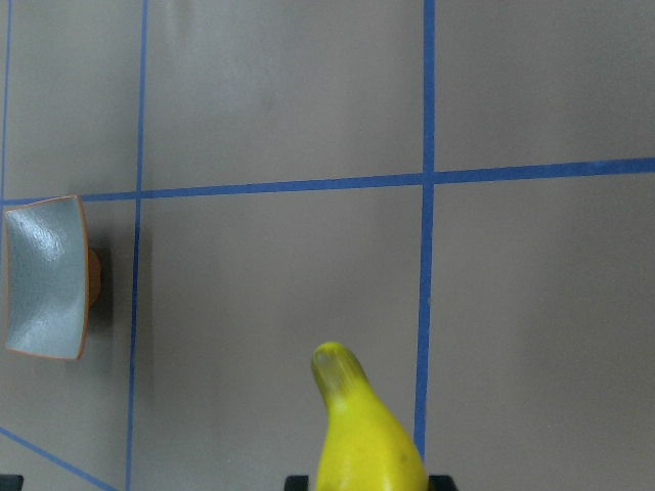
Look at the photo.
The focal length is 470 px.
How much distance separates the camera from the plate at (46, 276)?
63.5 centimeters
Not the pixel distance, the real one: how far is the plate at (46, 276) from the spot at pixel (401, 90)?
52.6 centimeters
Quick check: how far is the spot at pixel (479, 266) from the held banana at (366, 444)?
25.1 centimeters
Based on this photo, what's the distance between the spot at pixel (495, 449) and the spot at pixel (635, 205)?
20.6 centimeters
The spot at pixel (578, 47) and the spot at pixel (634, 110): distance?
6.1 centimeters
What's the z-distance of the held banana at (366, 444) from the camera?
15.1 centimeters
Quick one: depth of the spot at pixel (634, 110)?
31.9 centimeters
